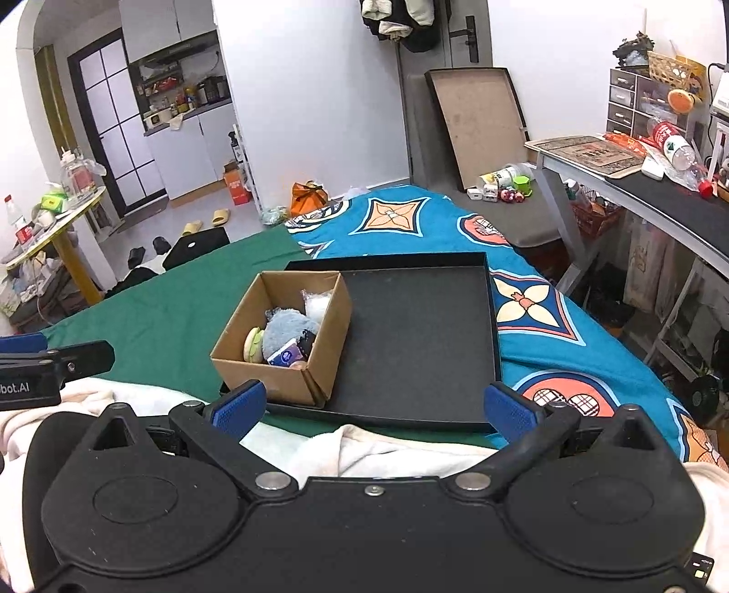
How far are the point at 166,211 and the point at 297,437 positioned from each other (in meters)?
2.890

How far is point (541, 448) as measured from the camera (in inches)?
2.57

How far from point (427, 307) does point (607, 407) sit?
1.106ft

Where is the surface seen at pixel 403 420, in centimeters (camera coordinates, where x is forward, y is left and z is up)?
(39.8, -3.6, -14.7)

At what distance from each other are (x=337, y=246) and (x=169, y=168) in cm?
247.0

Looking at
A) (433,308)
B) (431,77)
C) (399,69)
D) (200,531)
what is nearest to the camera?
(200,531)

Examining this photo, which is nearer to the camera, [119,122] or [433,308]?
[433,308]

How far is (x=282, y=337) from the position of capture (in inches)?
18.53

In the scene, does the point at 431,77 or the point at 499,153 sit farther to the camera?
the point at 499,153

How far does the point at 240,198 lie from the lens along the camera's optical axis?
220.4 cm

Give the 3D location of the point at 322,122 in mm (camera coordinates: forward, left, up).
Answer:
(1626, 274, 948)

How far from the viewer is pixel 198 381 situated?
1.733ft

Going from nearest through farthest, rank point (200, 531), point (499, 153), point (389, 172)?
point (200, 531) → point (499, 153) → point (389, 172)

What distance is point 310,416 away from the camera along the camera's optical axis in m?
0.430

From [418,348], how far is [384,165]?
163.3cm

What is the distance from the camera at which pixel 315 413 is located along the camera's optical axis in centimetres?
42.3

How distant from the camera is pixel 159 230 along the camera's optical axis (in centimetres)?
226.7

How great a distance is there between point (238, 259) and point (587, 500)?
34.52 inches

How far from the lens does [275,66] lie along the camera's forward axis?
4.414ft

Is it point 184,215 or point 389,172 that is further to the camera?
point 184,215

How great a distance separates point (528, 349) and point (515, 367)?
3.8cm

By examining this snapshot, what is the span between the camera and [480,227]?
2.450 feet

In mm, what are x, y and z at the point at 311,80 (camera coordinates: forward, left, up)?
(1462, 321, 1124)
